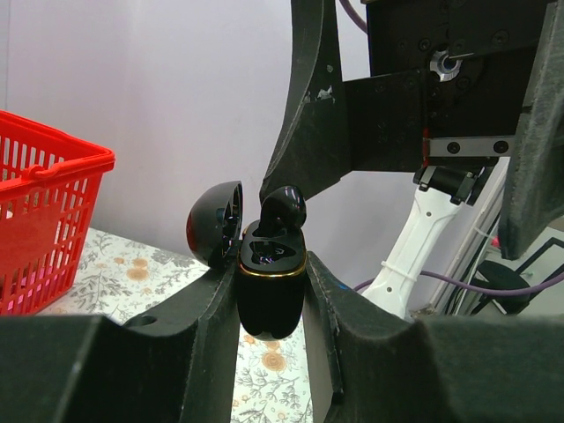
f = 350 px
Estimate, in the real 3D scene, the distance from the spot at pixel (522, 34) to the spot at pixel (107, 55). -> around 72.9 centimeters
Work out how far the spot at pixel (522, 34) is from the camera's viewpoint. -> around 13.3 centimeters
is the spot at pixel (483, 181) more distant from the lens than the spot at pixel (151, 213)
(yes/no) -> no
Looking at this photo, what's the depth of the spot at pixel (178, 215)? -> around 78.1 centimeters
